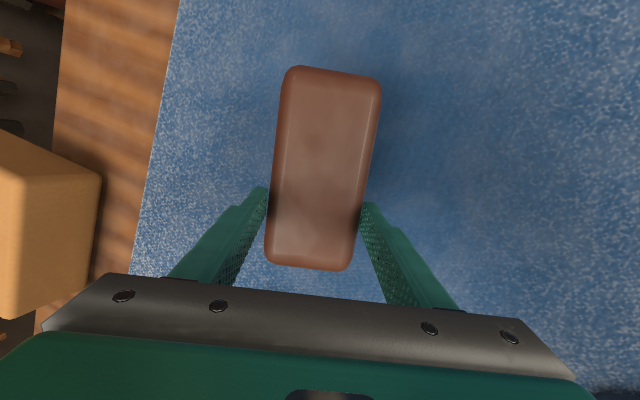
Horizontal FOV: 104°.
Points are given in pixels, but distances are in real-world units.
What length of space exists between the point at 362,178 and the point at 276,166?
0.214 feet

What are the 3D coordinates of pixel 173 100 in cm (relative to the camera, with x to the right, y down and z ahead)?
(-18.0, -12.3, 31.1)

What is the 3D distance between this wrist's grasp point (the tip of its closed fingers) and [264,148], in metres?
0.123

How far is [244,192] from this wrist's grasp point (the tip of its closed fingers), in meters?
0.133

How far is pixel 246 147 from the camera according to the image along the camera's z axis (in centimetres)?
29.8

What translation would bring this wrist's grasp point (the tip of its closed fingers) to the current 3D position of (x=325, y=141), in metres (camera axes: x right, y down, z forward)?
(0.008, -0.049, -0.026)

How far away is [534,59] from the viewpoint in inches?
8.70

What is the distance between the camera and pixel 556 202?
0.233m

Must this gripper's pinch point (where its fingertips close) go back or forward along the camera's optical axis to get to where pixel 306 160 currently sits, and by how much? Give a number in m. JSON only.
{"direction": "back", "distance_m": 0.023}

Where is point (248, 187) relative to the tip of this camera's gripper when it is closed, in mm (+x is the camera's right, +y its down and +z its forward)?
(-82, -22, 97)

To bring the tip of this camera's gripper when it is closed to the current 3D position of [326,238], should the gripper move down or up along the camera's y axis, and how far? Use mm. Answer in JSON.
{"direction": "down", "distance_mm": 23}

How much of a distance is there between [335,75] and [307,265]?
145 mm

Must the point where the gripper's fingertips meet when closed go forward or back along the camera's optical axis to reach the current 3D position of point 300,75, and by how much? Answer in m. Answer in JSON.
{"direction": "back", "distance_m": 0.034}

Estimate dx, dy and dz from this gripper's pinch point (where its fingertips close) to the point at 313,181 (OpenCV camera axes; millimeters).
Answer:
(0, -21, -20)

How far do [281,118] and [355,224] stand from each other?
0.098 m

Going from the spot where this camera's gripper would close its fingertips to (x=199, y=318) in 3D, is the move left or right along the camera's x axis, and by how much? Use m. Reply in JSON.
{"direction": "left", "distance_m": 0.025}

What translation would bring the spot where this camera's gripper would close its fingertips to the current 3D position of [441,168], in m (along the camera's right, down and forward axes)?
(0.125, -0.038, 0.043)

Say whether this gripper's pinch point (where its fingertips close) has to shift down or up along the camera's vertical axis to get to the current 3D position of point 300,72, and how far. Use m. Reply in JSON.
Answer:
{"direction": "up", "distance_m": 0.095}

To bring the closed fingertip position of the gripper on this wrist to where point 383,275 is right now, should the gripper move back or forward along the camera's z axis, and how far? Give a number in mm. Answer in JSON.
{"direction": "back", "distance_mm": 68}

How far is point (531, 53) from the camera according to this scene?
0.221 metres
